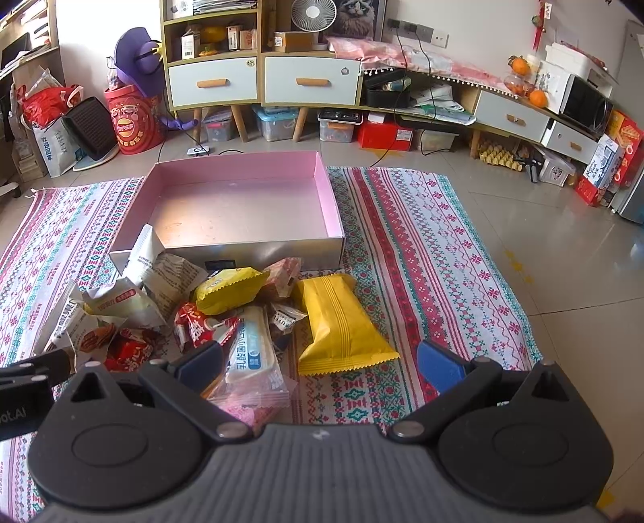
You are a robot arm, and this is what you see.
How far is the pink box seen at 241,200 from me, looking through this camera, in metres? 0.400 m.
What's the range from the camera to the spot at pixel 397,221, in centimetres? 39.6 cm.
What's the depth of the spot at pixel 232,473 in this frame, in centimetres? 4.2 cm.
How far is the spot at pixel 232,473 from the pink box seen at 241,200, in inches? 15.5 in.
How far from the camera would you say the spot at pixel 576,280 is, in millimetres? 843 mm.
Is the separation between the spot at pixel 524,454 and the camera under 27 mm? Nope.
